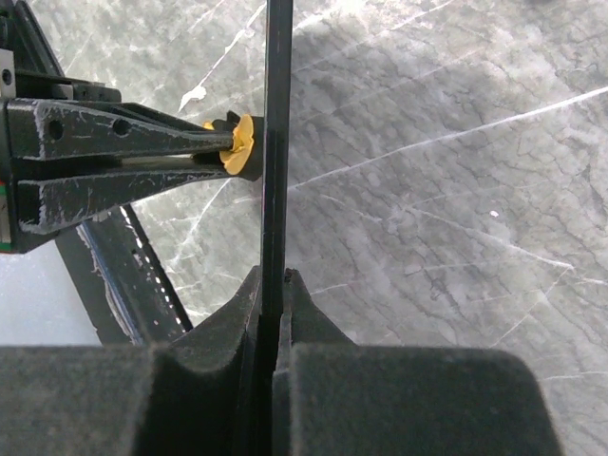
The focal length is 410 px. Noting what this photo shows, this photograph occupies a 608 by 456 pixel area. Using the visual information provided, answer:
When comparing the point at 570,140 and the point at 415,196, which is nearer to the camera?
the point at 570,140

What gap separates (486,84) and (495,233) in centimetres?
8.3

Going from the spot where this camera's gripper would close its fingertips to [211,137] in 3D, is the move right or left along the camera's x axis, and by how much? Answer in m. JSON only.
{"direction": "left", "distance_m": 0.039}

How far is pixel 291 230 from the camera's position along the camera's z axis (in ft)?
0.982

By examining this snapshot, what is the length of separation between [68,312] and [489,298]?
42.5 centimetres

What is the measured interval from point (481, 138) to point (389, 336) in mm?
134

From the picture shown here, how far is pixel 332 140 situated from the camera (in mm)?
277

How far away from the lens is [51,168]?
165mm

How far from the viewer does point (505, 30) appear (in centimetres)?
22.2

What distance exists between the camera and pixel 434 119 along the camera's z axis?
0.244 metres

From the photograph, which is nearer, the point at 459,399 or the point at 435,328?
the point at 459,399

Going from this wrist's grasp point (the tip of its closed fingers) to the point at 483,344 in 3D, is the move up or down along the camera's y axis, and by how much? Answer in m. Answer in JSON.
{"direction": "down", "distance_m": 0.050}

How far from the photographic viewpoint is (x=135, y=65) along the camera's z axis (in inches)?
14.44

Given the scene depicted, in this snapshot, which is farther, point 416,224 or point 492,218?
point 416,224

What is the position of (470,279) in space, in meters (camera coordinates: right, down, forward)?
(0.097, 0.030, 0.242)

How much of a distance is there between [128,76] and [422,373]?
40.9 centimetres

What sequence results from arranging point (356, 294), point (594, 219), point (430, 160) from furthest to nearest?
point (356, 294), point (430, 160), point (594, 219)

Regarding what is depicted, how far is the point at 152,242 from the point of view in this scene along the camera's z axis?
0.374m

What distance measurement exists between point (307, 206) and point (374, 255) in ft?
0.192

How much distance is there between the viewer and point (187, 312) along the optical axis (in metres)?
0.359

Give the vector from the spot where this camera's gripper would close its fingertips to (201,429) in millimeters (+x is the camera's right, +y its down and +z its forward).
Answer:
(-3, 6, -100)

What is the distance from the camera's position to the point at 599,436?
0.217 m

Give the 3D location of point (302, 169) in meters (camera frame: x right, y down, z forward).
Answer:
(-0.001, -0.041, 0.291)

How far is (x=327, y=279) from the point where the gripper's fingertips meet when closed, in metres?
0.143

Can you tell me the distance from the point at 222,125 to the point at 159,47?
0.540ft

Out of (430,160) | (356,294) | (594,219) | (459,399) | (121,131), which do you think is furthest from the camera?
(356,294)

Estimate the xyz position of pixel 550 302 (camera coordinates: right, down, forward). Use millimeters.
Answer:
(132, 40, 223)
